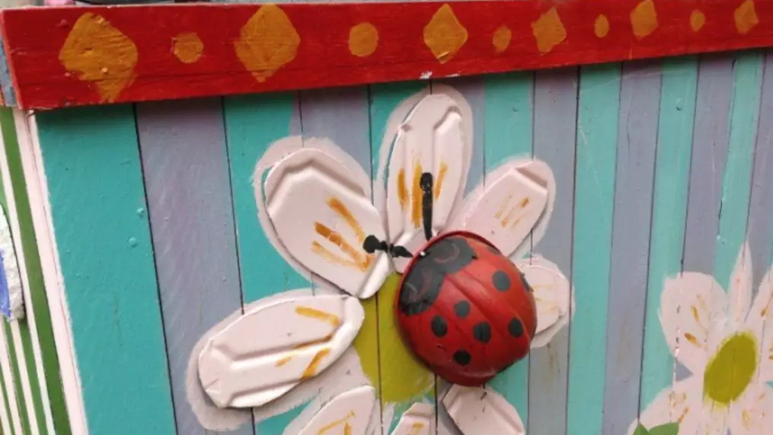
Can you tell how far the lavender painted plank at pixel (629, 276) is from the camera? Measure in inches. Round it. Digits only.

89

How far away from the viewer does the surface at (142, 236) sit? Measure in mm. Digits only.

1666

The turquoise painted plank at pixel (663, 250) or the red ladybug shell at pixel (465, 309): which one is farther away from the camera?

turquoise painted plank

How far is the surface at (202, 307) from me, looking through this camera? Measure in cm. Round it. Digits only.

174

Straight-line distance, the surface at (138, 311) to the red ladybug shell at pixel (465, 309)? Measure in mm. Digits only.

466

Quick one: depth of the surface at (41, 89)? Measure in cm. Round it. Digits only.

153

